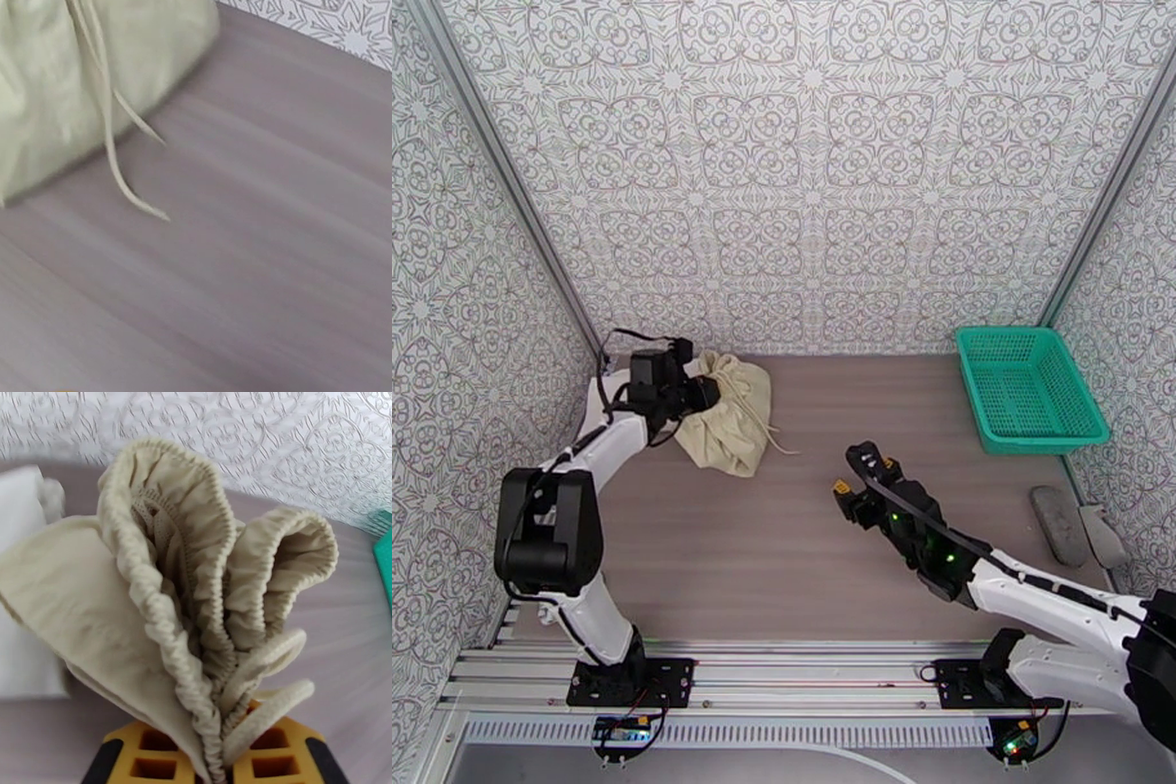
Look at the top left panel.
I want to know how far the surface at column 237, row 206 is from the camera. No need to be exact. 35cm
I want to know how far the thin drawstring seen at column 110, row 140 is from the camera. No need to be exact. 36cm
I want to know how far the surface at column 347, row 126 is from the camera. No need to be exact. 42cm
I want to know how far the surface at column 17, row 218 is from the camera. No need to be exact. 32cm
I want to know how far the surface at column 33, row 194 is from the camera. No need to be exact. 33cm
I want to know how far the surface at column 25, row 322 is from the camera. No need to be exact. 27cm
